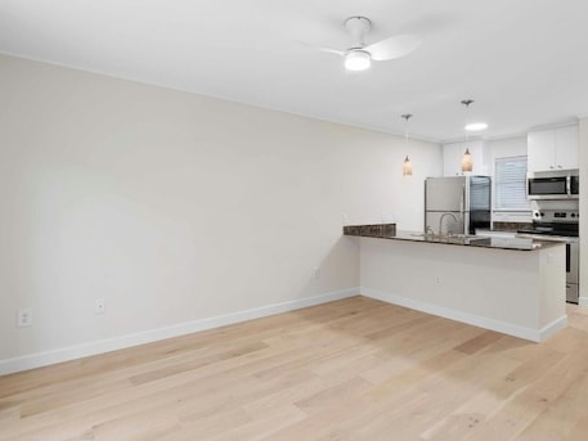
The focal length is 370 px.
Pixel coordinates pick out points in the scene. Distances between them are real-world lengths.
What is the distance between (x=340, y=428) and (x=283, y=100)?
331cm

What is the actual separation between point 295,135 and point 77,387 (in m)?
3.37

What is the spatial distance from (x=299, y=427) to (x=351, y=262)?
324 centimetres

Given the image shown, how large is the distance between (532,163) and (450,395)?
415cm

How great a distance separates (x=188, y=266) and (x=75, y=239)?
1.02m

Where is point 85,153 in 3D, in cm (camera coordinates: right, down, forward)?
(-181, -59, 343)

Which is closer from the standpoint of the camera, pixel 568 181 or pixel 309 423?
pixel 309 423

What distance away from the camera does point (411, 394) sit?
252 cm

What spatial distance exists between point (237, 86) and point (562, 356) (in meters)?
3.95

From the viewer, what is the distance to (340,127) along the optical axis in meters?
5.16

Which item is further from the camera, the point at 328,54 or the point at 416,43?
the point at 328,54

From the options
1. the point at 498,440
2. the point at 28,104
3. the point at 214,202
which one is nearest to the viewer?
the point at 498,440

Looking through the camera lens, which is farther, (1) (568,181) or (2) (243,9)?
(1) (568,181)

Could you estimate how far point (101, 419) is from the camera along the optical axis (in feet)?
8.07

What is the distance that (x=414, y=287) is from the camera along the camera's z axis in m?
4.55

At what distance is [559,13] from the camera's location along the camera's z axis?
2122mm

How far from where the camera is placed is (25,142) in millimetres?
3200

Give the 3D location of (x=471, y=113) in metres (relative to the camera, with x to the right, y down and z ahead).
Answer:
(2.30, -1.38, 4.51)

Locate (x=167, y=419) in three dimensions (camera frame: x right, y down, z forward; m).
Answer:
(-0.78, 1.26, 2.41)

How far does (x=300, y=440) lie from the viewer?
6.90 ft

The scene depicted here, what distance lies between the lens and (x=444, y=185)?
617 centimetres

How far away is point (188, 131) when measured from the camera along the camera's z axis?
12.9 ft

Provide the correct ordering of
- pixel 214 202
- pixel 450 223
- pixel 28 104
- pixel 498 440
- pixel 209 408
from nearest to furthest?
pixel 498 440 → pixel 209 408 → pixel 28 104 → pixel 214 202 → pixel 450 223
